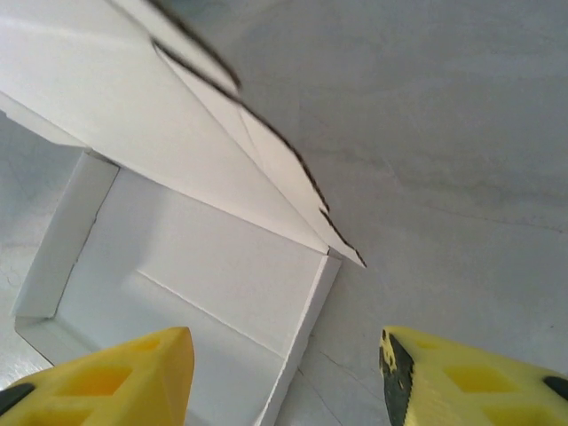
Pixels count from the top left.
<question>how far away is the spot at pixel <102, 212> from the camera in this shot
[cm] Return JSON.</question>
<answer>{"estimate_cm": 27.5}</answer>
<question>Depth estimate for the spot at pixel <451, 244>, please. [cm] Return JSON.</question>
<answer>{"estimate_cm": 17.5}</answer>
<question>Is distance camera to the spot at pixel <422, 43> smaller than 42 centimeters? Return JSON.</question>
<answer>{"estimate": true}</answer>
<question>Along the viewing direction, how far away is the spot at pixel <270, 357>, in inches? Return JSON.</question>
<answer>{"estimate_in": 7.9}</answer>
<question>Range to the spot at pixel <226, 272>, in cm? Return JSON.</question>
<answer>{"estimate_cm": 22.2}</answer>
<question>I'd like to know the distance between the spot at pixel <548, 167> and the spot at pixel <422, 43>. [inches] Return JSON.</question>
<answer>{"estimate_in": 3.8}</answer>
